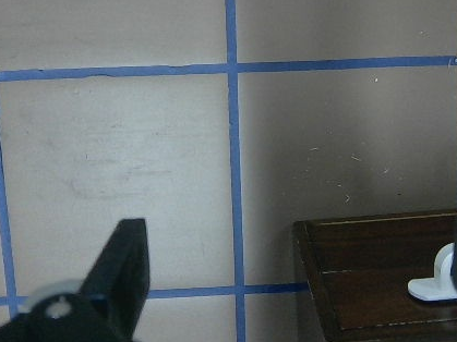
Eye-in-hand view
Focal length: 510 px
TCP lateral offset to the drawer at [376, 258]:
right: 8.3 centimetres
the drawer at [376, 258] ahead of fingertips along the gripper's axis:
26.8 centimetres
